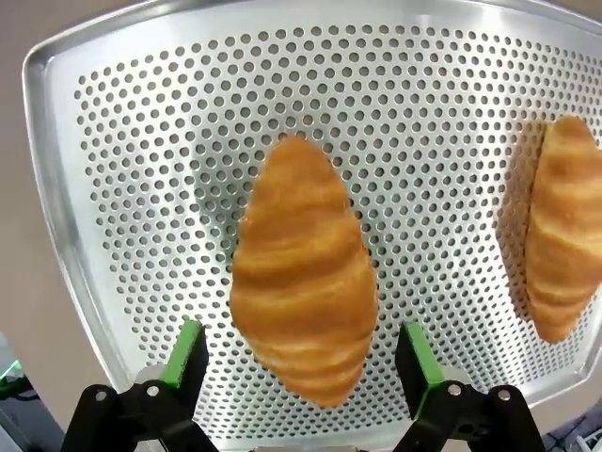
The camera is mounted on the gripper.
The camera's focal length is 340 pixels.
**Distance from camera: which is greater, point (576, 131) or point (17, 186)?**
Point (17, 186).

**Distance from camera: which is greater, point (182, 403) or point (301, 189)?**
Point (301, 189).

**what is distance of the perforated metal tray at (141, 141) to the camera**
15.2 cm.

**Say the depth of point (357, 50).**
14.3 cm.

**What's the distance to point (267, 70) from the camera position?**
14.4 cm.

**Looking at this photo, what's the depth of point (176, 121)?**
15.0 cm.

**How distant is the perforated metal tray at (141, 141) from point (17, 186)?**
9.6 cm.

